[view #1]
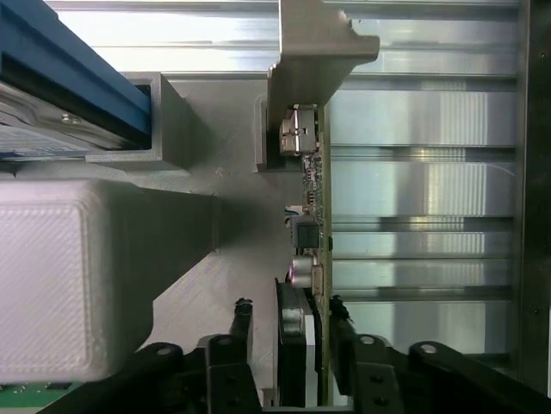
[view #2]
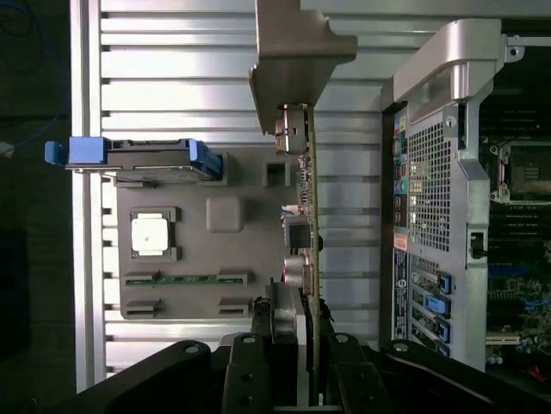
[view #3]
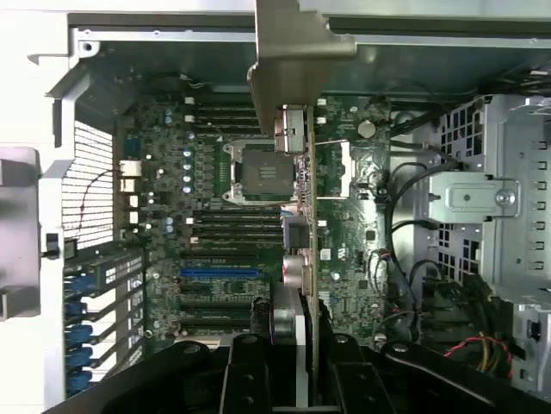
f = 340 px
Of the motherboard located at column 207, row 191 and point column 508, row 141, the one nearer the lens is point column 508, row 141.
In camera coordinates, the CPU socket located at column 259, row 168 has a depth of 390 mm.
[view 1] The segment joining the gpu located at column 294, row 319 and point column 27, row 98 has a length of 97 mm.
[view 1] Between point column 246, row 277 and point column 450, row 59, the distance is 166 mm.
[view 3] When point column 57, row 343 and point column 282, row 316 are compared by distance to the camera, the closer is point column 282, row 316.
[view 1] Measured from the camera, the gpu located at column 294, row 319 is 114 mm away.
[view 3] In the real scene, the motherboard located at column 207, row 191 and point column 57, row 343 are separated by 204 mm, point to point.
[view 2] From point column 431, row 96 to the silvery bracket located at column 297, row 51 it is 303 mm.
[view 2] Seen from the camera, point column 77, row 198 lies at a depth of 415 mm.
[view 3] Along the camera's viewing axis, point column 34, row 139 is 408 mm out.
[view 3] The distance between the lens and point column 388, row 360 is 97 mm.
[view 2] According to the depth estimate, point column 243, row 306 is 390 mm from the camera.
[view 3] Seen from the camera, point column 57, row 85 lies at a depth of 246 mm.
